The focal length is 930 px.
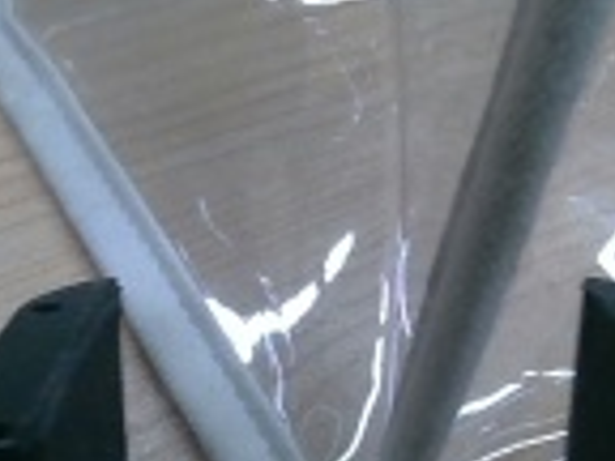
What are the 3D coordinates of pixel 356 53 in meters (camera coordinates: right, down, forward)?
(0.012, -0.043, 0.232)

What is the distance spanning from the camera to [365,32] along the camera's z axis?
0.24 meters

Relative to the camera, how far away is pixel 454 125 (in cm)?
22.7

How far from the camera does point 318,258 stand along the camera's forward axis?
0.20m

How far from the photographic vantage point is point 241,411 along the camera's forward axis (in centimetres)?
16.9

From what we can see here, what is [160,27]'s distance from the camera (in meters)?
0.23

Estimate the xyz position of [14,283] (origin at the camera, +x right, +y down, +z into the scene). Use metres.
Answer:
(-0.056, 0.010, 0.174)

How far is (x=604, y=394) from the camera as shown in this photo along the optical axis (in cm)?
9.6

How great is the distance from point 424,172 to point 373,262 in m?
0.03

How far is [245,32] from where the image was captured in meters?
0.23

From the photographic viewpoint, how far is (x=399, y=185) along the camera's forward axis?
0.21 metres

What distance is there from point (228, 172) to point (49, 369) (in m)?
0.13

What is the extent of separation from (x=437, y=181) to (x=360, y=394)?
0.06 metres

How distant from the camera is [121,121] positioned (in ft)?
0.69

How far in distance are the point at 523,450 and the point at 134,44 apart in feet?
0.42

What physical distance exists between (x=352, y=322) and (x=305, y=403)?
0.02 metres

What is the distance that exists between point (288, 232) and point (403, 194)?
1.15 inches

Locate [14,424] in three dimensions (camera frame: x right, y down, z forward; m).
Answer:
(-0.023, 0.015, 0.071)
